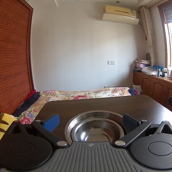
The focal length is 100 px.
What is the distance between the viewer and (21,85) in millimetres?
986

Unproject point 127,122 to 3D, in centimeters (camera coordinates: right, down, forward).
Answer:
(5.3, 4.7, 11.4)

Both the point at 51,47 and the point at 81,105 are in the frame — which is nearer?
the point at 81,105

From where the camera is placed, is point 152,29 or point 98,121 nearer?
point 98,121

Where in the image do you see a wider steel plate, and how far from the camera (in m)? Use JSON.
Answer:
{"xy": [77, 117], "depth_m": 0.274}

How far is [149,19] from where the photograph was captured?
1.50 m

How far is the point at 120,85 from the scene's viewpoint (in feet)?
7.54

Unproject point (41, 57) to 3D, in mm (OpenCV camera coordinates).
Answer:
(-1013, -653, 2038)

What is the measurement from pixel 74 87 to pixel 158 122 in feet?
6.70

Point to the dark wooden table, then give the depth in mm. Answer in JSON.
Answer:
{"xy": [104, 104], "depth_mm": 505}

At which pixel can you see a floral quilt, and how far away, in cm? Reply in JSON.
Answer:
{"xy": [80, 94], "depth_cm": 140.1}

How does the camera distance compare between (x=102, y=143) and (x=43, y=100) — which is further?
(x=43, y=100)

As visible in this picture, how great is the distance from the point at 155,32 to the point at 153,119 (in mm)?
2188

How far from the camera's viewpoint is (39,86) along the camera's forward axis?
2.21 metres

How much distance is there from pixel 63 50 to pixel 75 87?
89.6 centimetres

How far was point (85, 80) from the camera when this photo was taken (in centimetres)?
223.8

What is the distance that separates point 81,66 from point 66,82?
0.49 metres

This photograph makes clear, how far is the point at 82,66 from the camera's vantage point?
215.3cm

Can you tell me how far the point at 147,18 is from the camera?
1.50m

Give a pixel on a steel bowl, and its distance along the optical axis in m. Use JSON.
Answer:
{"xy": [97, 131], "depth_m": 0.264}

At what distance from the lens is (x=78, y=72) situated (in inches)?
85.80

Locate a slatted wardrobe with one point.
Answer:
(8, 59)
